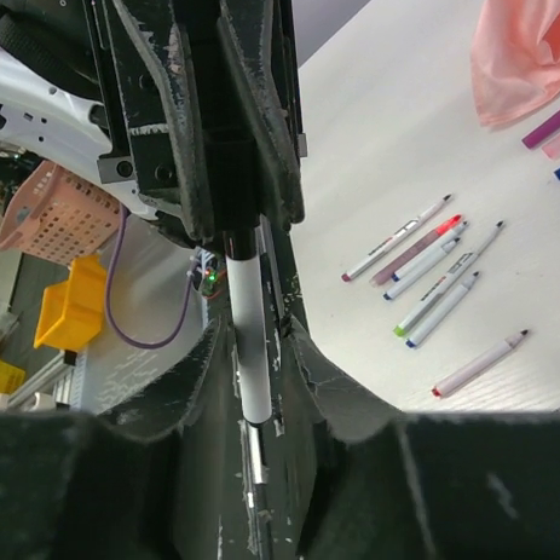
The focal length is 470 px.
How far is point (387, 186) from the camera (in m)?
0.518
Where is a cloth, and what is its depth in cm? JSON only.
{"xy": [544, 30], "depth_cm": 39.9}
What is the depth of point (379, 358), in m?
0.442
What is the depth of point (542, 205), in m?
0.386
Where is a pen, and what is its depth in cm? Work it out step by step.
Location: (488, 359)
Opposite edges: (435, 395), (527, 332)
Apparent size = sqrt((527 - 435)^2 + (395 - 332)^2) = 112 px
Physical size: about 8.6 cm
Depth = focal length * physical size / apparent size = 470 * 8.6 / 112 = 36.1 cm
